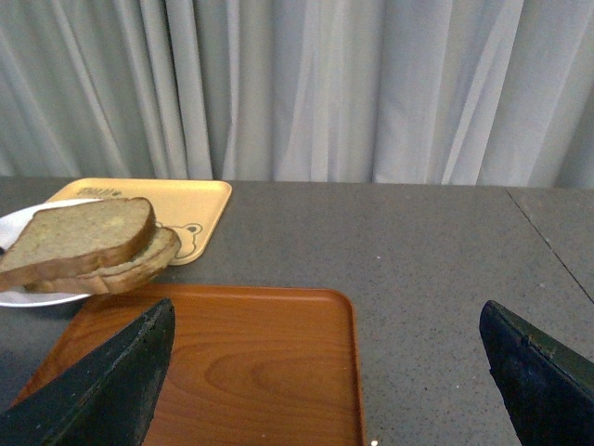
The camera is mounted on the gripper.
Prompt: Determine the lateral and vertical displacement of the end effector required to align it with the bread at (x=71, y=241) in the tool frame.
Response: Left 0.248m and down 0.137m

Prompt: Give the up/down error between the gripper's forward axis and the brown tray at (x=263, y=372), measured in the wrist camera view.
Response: Down 0.228m

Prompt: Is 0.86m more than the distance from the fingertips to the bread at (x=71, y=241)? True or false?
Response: True

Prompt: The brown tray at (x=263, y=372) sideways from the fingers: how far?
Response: Left 0.041m

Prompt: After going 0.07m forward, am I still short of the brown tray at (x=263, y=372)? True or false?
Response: True

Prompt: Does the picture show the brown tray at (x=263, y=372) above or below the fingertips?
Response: Below

